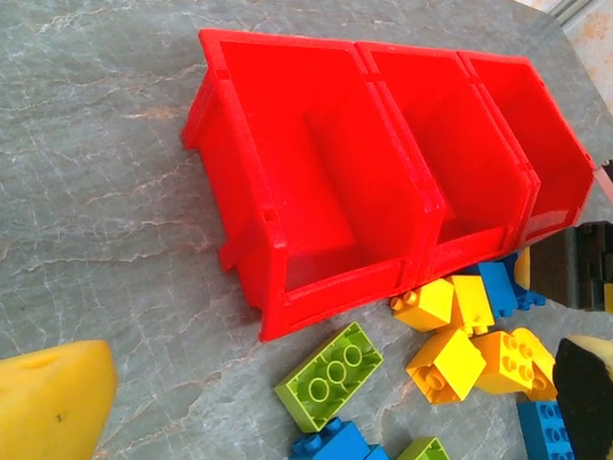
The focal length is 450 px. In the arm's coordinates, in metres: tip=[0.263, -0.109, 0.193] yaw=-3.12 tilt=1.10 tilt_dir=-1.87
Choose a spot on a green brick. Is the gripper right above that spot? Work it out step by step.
Green brick: at (332, 373)
Going straight down, the gripper lands at: (151, 428)
Gap right in the picture ≈ 0.100 m
Gap up in the picture ≈ 0.034 m
Picture right, in the arm's axes = (cos(yaw), sin(yaw)) = (cos(-3.12), sin(-3.12)) = (-1.000, -0.022)
Picture up, in the arm's axes = (-sin(yaw), cos(yaw)) = (0.022, -1.000)
Move = gap right × picture right + gap up × picture up = 0.100 × (-1.000, -0.022) + 0.034 × (0.022, -1.000) = (-0.099, -0.036) m
Goal = tip + move = (0.263, -0.109) + (-0.099, -0.036) = (0.164, -0.145) m
Length of the move = √((-0.099)² + (-0.036)²) = 0.105 m
Lined up (within 0.02 m)? 0.105 ≥ 0.02, so no
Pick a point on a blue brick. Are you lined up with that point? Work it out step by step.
Blue brick: at (339, 445)
Going straight down, the gripper lands at: (151, 428)
Gap right in the picture ≈ 0.093 m
Gap up in the picture ≈ -0.006 m
Picture right, in the arm's axes = (cos(yaw), sin(yaw)) = (cos(-3.12), sin(-3.12)) = (-1.000, -0.022)
Picture up, in the arm's axes = (-sin(yaw), cos(yaw)) = (0.022, -1.000)
Move = gap right × picture right + gap up × picture up = 0.093 × (-1.000, -0.022) + (-0.006) × (0.022, -1.000) = (-0.093, 0.004) m
Goal = tip + move = (0.263, -0.109) + (-0.093, 0.004) = (0.170, -0.105) m
Length of the move = √((-0.093)² + 0.004²) = 0.093 m
Lined up (within 0.02 m)? 0.093 ≥ 0.02, so no
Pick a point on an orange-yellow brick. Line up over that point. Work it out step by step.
Orange-yellow brick: at (507, 373)
Going straight down, the gripper lands at: (151, 428)
Gap right in the picture ≈ 0.226 m
Gap up in the picture ≈ 0.040 m
Picture right, in the arm's axes = (cos(yaw), sin(yaw)) = (cos(-3.12), sin(-3.12)) = (-1.000, -0.022)
Picture up, in the arm's axes = (-sin(yaw), cos(yaw)) = (0.022, -1.000)
Move = gap right × picture right + gap up × picture up = 0.226 × (-1.000, -0.022) + 0.040 × (0.022, -1.000) = (-0.225, -0.045) m
Goal = tip + move = (0.263, -0.109) + (-0.225, -0.045) = (0.038, -0.154) m
Length of the move = √((-0.225)² + (-0.045)²) = 0.229 m
Lined up before the move (within 0.02 m)? 0.229 ≥ 0.02, so no
